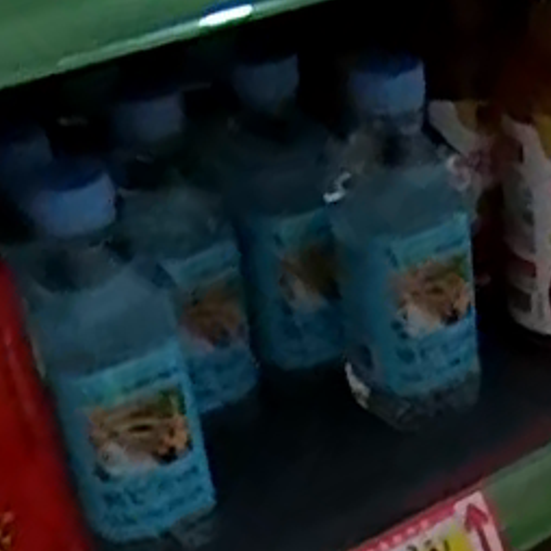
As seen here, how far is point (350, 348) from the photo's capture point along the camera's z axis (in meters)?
0.60

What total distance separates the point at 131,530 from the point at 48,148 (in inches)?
6.28

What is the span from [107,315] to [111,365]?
20 millimetres

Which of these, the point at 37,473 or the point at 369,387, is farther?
the point at 369,387

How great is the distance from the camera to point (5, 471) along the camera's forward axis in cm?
47.3

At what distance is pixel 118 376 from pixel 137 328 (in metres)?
0.02

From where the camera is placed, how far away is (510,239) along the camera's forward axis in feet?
2.02

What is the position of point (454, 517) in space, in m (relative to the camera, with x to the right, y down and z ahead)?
(0.080, 0.108, 0.542)

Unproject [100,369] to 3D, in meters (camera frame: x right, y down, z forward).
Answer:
(-0.067, 0.037, 0.483)

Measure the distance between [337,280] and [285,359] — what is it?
0.05m

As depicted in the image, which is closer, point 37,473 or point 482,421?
point 37,473

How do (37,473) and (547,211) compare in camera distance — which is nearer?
(37,473)

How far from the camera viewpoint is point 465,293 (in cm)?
56.9

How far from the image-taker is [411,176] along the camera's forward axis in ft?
1.79

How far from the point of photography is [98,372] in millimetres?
483

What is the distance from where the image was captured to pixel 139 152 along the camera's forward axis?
0.56 m

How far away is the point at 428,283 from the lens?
1.822 feet

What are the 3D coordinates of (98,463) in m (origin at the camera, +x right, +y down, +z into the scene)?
(-0.070, 0.075, 0.494)

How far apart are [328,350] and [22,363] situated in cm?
18.1

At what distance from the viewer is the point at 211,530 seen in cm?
54.3

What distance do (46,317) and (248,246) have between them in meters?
0.14
